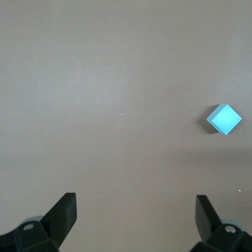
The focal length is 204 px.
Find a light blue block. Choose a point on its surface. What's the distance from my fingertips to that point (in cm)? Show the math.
Where the fingertips would meet: at (136, 205), depth ≈ 16.4 cm
Light blue block: at (225, 118), depth ≈ 55.1 cm
Ahead = object depth − fingertip depth = 55.1 − 16.4 = 38.7 cm
Right of the fingertips ≈ 21.6 cm
Down from the fingertips ≈ -8.8 cm
Total distance = √(ahead² + right² + down²) = √(38.7² + 21.6² + (-8.8)²) = 45.2 cm
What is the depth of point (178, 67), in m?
0.59
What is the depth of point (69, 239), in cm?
65.9
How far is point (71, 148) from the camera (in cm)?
62.6
